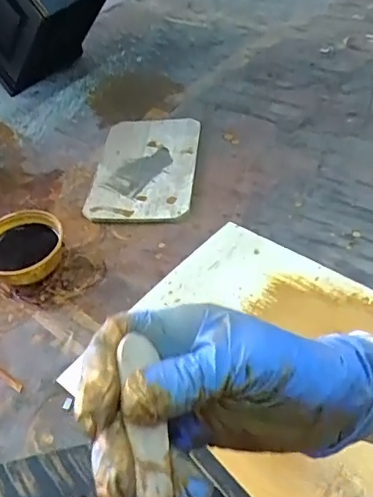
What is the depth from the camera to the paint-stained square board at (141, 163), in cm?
81.2
